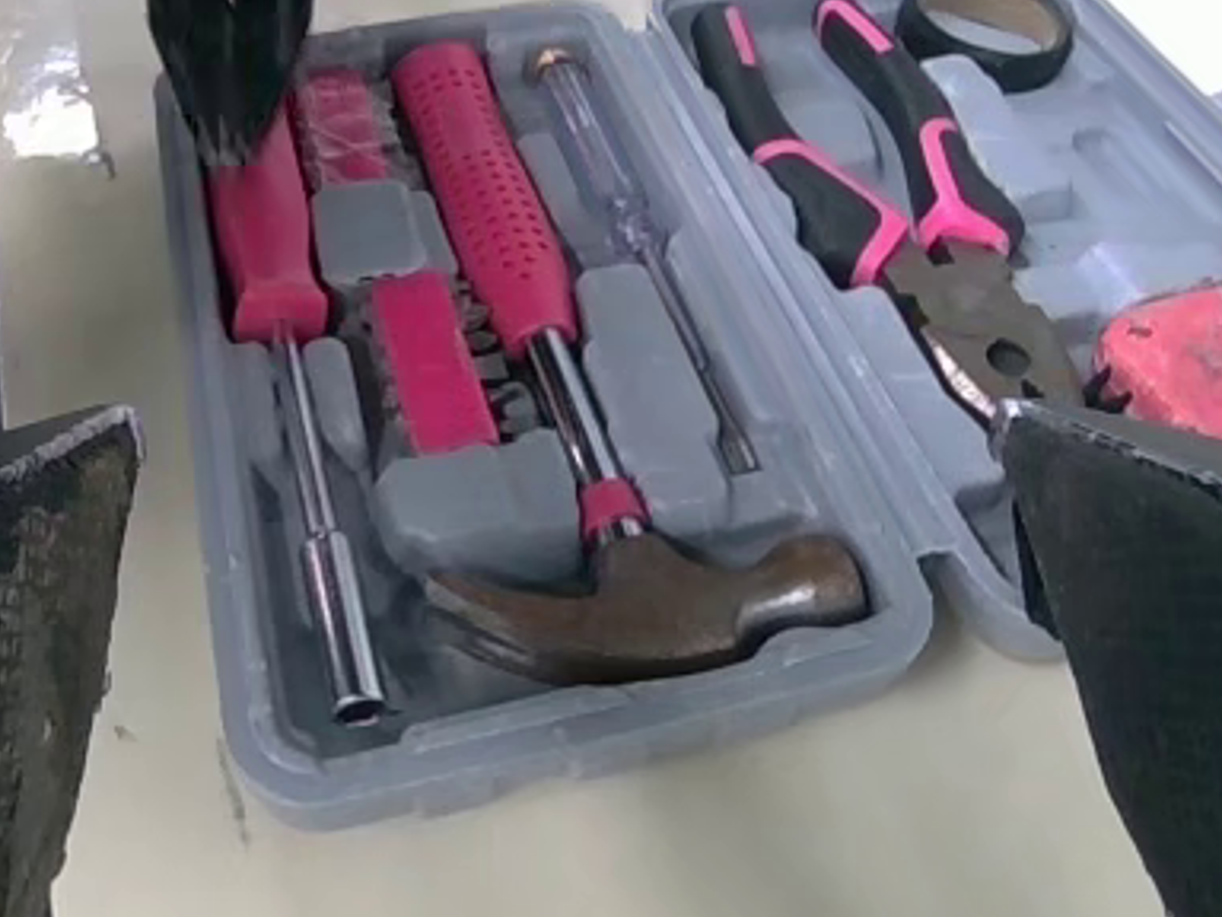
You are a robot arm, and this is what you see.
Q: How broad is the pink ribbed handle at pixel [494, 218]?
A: approximately 2.1 cm
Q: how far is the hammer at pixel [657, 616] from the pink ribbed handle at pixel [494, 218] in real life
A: approximately 10.1 cm
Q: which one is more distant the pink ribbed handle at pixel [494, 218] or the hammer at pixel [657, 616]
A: the pink ribbed handle
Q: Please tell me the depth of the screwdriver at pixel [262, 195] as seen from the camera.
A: approximately 26.9 cm
